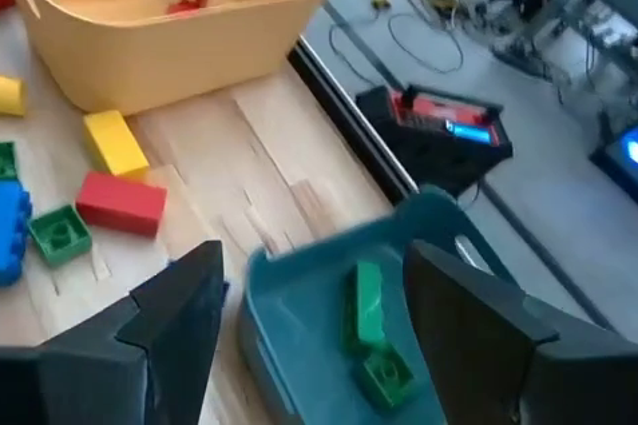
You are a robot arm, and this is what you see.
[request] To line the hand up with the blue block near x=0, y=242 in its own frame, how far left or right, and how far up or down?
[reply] Left by 17.9 centimeters, down by 7.2 centimeters.
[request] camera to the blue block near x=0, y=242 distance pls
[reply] 26.8 centimeters.
